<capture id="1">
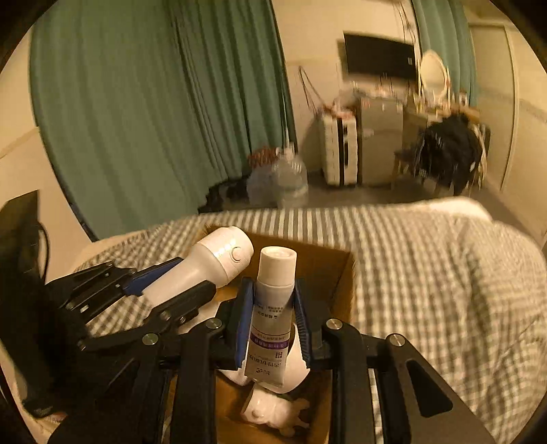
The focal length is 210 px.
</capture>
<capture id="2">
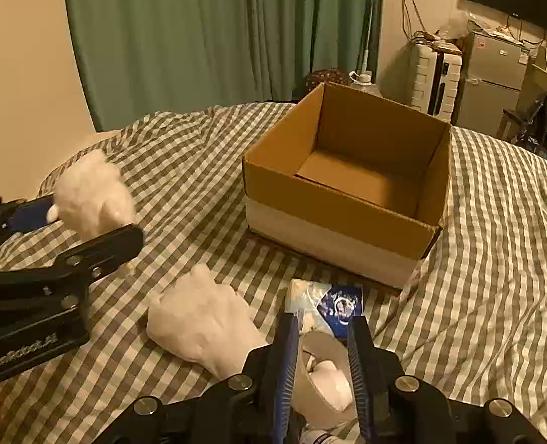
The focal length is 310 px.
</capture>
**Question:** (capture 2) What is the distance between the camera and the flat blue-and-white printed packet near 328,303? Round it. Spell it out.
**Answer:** twenty-seven centimetres

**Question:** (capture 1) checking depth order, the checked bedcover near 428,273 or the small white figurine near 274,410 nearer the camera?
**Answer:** the small white figurine

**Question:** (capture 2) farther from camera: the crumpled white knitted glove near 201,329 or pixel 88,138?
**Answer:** pixel 88,138

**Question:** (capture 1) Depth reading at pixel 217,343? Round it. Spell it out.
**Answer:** seven centimetres

